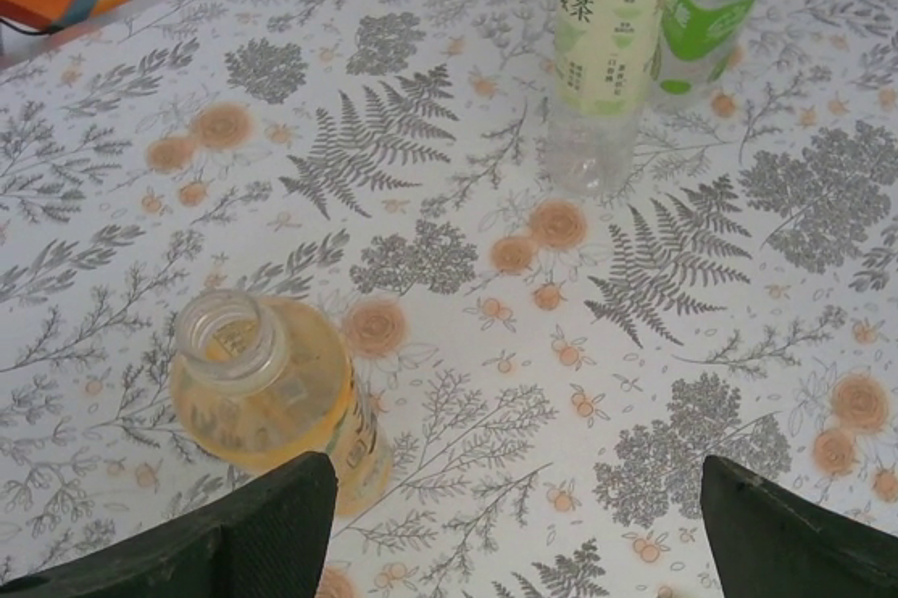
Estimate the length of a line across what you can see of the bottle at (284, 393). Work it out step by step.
Real span ~ 6.0 cm
Edges: (248, 469), (323, 316)
Span in the image = sqrt((323 - 248)**2 + (469 - 316)**2) = 170 px
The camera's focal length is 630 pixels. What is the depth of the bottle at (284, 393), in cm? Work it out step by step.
Depth = focal length * real span / span in the image = 630 * 6.0 / 170 = 22.2 cm
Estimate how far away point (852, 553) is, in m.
0.089
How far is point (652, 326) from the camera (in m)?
0.427
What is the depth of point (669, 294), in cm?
43.5
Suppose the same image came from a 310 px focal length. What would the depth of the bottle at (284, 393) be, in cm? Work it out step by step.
Depth = focal length * real span / span in the image = 310 * 6.0 / 170 = 10.9 cm
